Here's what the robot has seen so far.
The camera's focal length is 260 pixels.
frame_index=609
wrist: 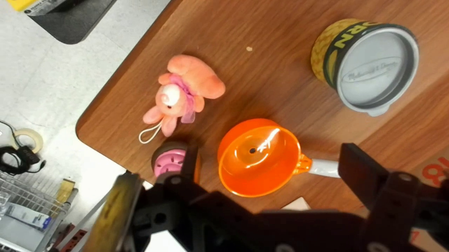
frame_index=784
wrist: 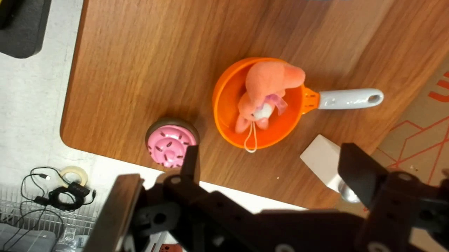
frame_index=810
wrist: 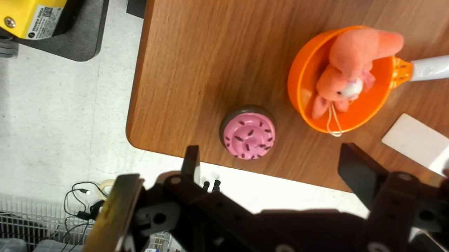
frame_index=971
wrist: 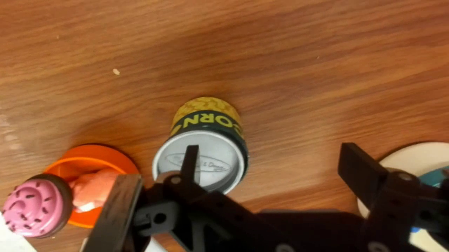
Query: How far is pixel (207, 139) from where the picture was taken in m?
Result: 0.18 m
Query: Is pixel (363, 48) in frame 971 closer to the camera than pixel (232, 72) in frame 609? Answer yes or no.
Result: yes
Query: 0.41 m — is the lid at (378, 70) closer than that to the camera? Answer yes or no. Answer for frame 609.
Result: yes
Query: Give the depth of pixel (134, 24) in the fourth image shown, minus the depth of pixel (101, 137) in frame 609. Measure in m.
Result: -0.07 m
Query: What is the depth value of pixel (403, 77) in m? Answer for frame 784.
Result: 0.27 m
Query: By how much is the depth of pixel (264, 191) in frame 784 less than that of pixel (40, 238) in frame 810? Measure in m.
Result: 0.77 m
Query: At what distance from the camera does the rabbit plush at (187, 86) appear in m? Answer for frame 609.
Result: 0.23 m
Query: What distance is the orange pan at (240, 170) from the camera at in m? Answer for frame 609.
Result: 0.29 m
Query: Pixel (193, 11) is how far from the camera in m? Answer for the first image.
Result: 0.22 m
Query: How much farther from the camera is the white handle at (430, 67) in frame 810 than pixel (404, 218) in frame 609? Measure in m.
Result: 0.13 m
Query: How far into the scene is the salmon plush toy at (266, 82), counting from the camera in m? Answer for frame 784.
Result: 0.20 m
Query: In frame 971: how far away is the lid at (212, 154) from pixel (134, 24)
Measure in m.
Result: 0.11 m
